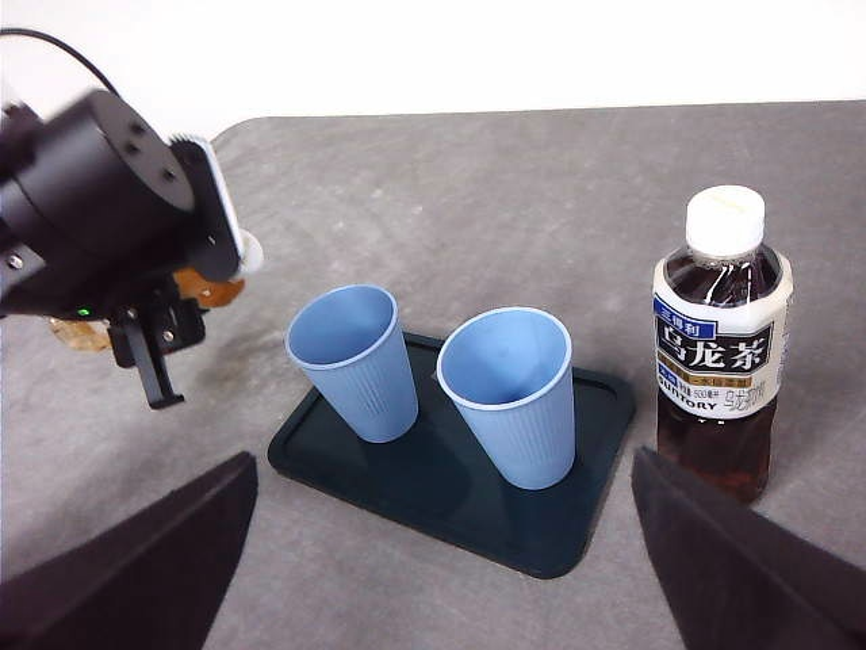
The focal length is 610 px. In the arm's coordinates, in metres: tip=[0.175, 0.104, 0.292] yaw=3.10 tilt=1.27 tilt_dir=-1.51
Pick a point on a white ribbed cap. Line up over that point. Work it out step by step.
White ribbed cap: at (725, 213)
Where the gripper would land: below the image
Offset right in the image ≈ 0.104 m
Offset up in the image ≈ 0.154 m
Image right, in the arm's axes = (cos(yaw), sin(yaw)) = (cos(3.10), sin(3.10)) = (-0.999, 0.042)
Image up, in the arm's axes = (-sin(yaw), cos(yaw)) = (-0.042, -0.999)
Move = offset right * image right + offset up * image up = 0.104 * (-0.999, 0.042) + 0.154 * (-0.042, -0.999) = (-0.110, -0.149) m
Target = tip + move = (0.175, 0.104) + (-0.110, -0.149) = (0.065, -0.045) m
Distance to move = sqrt((-0.110)^2 + (-0.149)^2) = 0.185 m
Lined up to begin with (within 0.02 m)? 0.185 >= 0.02, so no
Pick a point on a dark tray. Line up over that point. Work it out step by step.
Dark tray: at (430, 480)
Where the gripper would land: below the image
Offset right in the image ≈ -0.090 m
Offset up in the image ≈ 0.193 m
Image right, in the arm's axes = (cos(yaw), sin(yaw)) = (cos(3.10), sin(3.10)) = (-0.999, 0.042)
Image up, in the arm's axes = (-sin(yaw), cos(yaw)) = (-0.042, -0.999)
Move = offset right * image right + offset up * image up = -0.090 * (-0.999, 0.042) + 0.193 * (-0.042, -0.999) = (0.082, -0.197) m
Target = tip + move = (0.175, 0.104) + (0.082, -0.197) = (0.257, -0.093) m
Distance to move = sqrt(0.082^2 + (-0.197)^2) = 0.213 m
Lined up to begin with (within 0.02 m)? 0.213 >= 0.02, so no
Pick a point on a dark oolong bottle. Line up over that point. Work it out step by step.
Dark oolong bottle: at (723, 290)
Where the gripper would land: below the image
Offset right in the image ≈ 0.097 m
Offset up in the image ≈ 0.140 m
Image right, in the arm's axes = (cos(yaw), sin(yaw)) = (cos(3.10), sin(3.10)) = (-0.999, 0.042)
Image up, in the arm's axes = (-sin(yaw), cos(yaw)) = (-0.042, -0.999)
Move = offset right * image right + offset up * image up = 0.097 * (-0.999, 0.042) + 0.140 * (-0.042, -0.999) = (-0.103, -0.136) m
Target = tip + move = (0.175, 0.104) + (-0.103, -0.136) = (0.072, -0.032) m
Distance to move = sqrt((-0.103)^2 + (-0.136)^2) = 0.171 m
Lined up to begin with (within 0.02 m)? 0.171 >= 0.02, so no
